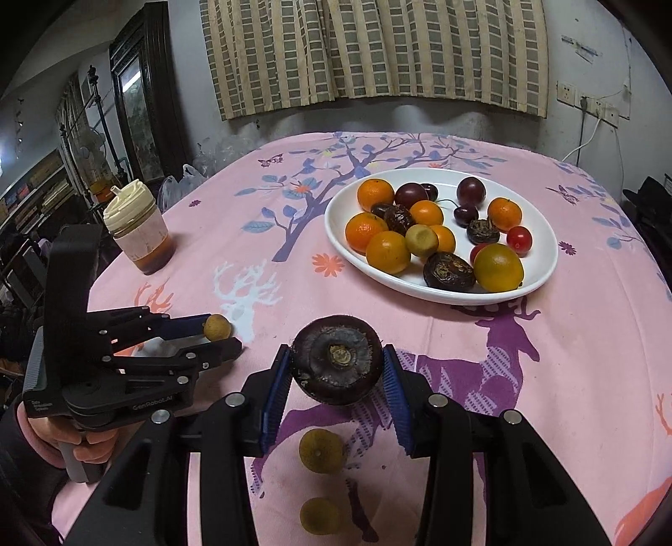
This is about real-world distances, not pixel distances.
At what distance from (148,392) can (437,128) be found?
110.8 cm

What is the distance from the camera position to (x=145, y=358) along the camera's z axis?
127mm

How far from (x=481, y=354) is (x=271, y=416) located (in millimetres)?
155

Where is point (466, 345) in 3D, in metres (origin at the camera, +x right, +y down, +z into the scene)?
(0.095, 0.044, 0.171)

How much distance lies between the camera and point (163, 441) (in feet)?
0.165

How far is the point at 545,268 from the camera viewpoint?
174 mm

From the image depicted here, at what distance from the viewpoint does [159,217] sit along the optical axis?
0.288 meters

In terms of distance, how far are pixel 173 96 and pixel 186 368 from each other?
1706 mm

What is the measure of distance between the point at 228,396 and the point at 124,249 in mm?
331

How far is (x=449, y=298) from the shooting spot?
0.545 feet

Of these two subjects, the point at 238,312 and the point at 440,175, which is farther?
the point at 440,175

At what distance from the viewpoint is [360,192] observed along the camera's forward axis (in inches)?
11.64

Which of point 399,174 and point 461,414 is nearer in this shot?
point 461,414

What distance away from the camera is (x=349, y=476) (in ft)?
0.405

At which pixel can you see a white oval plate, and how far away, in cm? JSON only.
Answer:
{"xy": [542, 235], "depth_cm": 21.1}

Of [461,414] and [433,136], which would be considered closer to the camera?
[461,414]

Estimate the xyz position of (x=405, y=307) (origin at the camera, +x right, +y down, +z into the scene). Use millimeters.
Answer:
(55, 17, 205)

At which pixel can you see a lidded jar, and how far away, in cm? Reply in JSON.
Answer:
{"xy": [139, 227], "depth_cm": 25.5}

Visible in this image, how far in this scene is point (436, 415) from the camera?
0.225 feet
